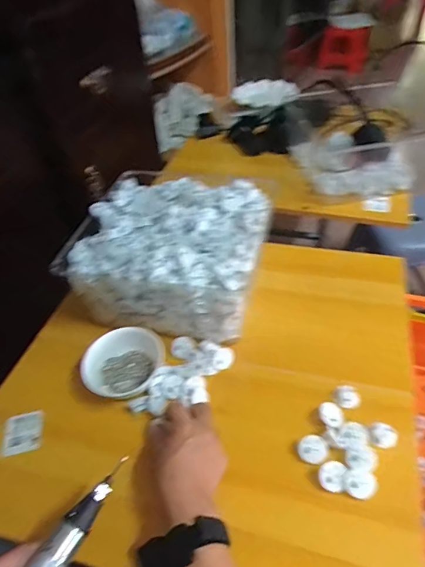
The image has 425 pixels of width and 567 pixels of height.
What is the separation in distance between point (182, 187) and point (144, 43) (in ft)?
2.567

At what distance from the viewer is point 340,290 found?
0.716 metres

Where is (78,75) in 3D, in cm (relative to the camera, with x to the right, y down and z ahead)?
(-23.2, -36.2, 71.1)

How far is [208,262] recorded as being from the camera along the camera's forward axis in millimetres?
613

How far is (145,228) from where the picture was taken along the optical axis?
67.4 cm

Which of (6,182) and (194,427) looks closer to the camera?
(194,427)

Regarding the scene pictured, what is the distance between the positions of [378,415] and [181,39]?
1.404 m

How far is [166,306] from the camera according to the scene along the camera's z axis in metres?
0.614

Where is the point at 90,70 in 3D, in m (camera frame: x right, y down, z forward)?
(-0.219, -0.383, 0.735)

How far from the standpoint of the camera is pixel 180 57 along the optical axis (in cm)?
150.2

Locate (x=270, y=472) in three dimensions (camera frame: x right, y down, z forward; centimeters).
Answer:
(7.1, 23.2, 50.2)

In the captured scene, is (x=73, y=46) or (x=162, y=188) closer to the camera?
(x=73, y=46)

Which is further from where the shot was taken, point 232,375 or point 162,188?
point 162,188

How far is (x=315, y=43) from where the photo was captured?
235.3 centimetres

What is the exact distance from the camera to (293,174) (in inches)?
40.89

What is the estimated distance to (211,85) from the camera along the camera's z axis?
5.808 feet

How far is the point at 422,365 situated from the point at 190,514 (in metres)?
0.853

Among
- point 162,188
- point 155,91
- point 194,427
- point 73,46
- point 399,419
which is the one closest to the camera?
point 194,427

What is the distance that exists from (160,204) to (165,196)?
0.023m

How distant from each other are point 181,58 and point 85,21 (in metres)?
1.010

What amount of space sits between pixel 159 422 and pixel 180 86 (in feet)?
4.836

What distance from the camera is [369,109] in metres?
0.997

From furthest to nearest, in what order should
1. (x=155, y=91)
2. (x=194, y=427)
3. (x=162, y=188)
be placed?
1. (x=155, y=91)
2. (x=162, y=188)
3. (x=194, y=427)
